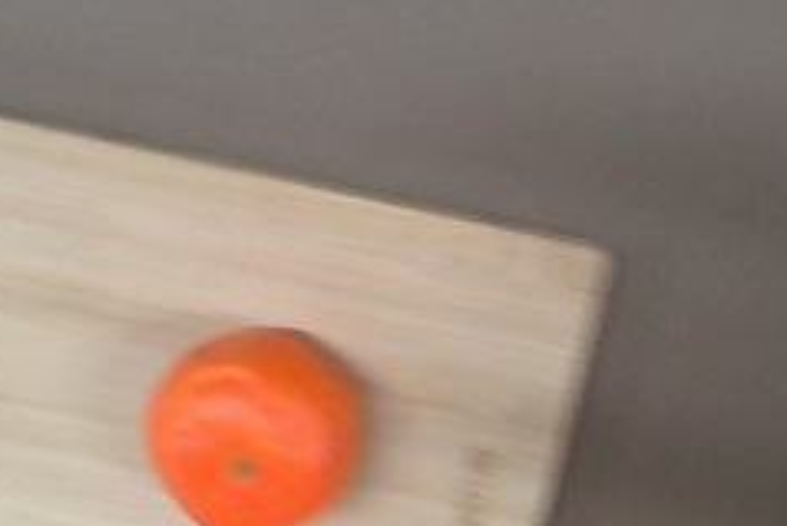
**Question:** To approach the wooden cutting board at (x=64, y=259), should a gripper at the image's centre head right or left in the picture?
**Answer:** Left

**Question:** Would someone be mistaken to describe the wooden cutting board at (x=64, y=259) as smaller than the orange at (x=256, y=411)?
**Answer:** Yes

